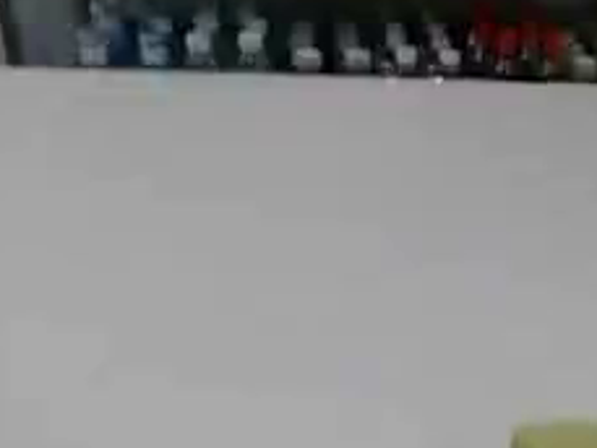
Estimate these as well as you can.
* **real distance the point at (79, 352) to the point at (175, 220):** 10.5 centimeters
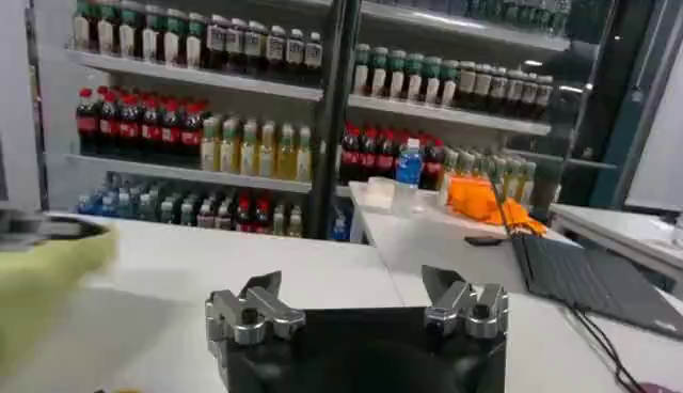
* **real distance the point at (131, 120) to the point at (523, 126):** 154.6 centimeters
